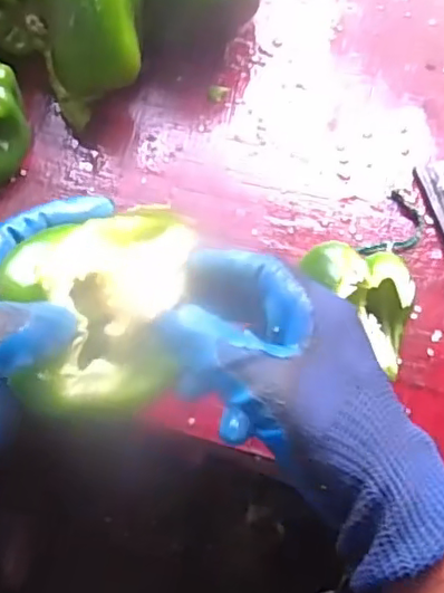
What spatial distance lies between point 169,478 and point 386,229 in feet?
1.404

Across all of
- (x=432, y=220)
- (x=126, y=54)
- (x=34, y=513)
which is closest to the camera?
(x=126, y=54)

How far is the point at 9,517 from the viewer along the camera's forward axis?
71.1 cm

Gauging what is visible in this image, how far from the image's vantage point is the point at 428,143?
512mm

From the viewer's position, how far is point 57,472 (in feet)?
2.421

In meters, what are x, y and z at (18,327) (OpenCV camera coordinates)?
(-0.081, 0.012, 0.259)

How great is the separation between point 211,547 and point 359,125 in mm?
511

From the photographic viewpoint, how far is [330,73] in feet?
1.714

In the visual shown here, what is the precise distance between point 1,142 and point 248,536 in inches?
21.34

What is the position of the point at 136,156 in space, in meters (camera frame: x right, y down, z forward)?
(-0.065, -0.106, 0.490)

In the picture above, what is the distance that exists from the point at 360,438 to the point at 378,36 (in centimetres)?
37.4

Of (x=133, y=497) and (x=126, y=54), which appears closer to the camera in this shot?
(x=126, y=54)

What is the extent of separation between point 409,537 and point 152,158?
0.320 m

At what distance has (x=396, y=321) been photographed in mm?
445

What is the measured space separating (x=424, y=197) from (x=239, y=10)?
0.194 meters

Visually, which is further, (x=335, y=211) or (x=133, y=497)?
(x=133, y=497)

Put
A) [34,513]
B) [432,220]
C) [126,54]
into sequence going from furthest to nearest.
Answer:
[34,513] > [432,220] > [126,54]

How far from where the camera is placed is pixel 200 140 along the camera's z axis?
49.9 cm

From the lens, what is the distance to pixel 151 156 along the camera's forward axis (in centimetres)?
49.1

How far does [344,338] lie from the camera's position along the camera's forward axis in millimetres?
314

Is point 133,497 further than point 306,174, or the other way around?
point 133,497

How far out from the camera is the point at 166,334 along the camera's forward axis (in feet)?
0.961

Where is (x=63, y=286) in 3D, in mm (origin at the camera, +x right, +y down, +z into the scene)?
(-71, -5, 291)
